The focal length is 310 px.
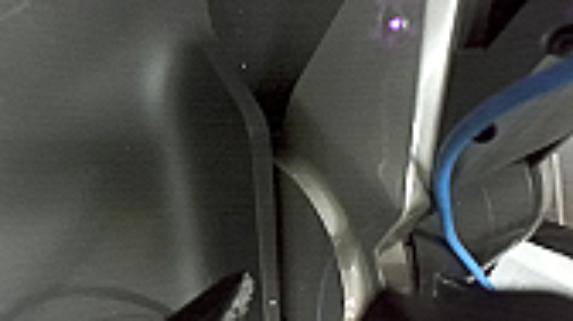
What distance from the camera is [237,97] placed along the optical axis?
14.2 cm

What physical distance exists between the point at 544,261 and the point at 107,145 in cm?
87.8

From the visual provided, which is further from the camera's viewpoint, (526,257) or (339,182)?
(526,257)

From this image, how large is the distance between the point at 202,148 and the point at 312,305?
0.319ft

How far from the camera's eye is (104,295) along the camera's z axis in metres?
0.15

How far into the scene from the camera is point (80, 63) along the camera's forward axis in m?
0.14

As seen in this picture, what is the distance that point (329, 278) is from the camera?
13.8 cm

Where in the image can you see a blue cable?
(445,182)

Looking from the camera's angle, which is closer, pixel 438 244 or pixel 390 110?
pixel 390 110

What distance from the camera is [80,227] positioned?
14.5cm

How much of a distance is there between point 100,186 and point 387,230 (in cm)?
13.3

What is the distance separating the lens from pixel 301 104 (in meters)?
0.14

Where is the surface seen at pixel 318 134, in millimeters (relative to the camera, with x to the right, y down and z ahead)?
(16, -15, 136)

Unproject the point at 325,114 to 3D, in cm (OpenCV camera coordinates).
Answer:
(1.9, -2.4, 13.2)

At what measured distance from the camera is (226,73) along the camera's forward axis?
150 millimetres

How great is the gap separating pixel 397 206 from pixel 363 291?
0.04 meters

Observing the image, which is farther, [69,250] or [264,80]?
[264,80]

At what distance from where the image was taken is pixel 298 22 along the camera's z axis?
0.22 m
